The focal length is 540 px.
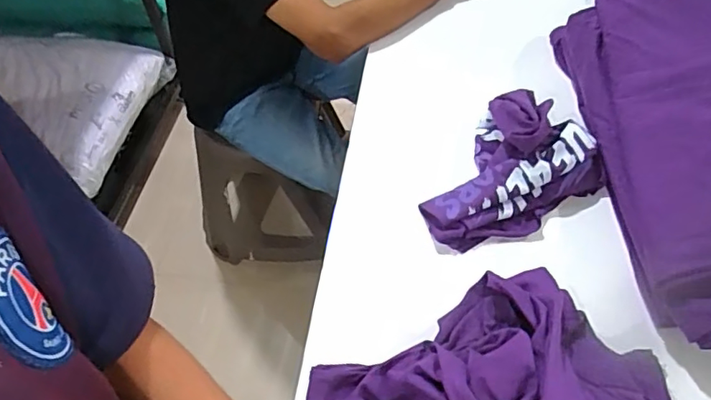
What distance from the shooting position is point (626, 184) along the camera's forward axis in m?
0.674

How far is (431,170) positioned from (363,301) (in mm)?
366

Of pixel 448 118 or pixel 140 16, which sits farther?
pixel 140 16

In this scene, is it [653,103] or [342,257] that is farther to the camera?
[342,257]

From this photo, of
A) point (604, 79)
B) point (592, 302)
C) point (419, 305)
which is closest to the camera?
point (592, 302)

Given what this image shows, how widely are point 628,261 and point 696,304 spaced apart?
107 millimetres

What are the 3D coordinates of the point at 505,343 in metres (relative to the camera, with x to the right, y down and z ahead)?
(0.139, 0.133, 0.502)

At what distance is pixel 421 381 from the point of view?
1.630 ft

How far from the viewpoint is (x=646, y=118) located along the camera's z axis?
666 millimetres

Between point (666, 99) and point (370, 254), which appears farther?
point (370, 254)

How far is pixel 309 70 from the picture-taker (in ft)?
4.136

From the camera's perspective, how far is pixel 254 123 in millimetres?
1201

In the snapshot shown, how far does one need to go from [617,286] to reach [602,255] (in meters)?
0.044

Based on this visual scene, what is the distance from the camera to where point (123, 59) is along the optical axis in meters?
1.830

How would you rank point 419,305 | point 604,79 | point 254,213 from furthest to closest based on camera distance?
point 254,213 → point 419,305 → point 604,79

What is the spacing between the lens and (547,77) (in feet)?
3.034

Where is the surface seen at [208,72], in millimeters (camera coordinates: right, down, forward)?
(-360, -312, 1329)

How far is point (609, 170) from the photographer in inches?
27.21

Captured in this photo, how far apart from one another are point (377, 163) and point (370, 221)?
5.44 inches

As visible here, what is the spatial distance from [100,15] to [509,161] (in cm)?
172.8

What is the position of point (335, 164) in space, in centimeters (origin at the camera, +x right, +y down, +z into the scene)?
(-4.5, -7.9, 119.6)

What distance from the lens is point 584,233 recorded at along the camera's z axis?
676 millimetres

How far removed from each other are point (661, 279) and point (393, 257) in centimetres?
74.0
